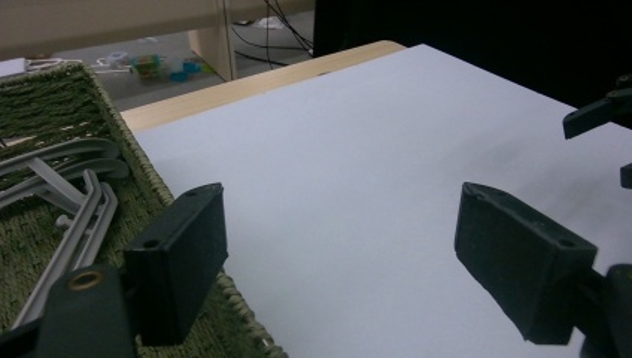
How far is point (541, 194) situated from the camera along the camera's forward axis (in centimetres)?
37.7

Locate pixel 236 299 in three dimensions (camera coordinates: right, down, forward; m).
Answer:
(-0.034, 0.051, 0.138)

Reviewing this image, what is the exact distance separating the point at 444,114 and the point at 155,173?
43.0 centimetres

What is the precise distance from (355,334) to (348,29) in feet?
4.863

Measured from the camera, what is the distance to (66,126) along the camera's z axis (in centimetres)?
29.8

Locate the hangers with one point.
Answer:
(70, 202)

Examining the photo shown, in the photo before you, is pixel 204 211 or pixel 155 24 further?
pixel 155 24

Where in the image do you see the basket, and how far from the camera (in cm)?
(51, 96), 28.0 cm

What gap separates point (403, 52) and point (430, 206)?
413 millimetres

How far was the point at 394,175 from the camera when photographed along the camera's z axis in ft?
1.262

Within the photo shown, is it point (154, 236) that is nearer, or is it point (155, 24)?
point (154, 236)

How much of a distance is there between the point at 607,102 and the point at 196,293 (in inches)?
14.66

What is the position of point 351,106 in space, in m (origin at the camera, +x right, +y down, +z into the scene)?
(0.053, -0.109, 0.487)

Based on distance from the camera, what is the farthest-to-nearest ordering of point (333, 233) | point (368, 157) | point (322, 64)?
point (322, 64)
point (368, 157)
point (333, 233)

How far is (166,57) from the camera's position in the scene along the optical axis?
1963 millimetres

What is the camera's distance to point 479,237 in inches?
3.52

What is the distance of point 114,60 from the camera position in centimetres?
192.2

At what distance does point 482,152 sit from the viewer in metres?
0.428

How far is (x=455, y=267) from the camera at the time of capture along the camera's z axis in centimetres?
29.8
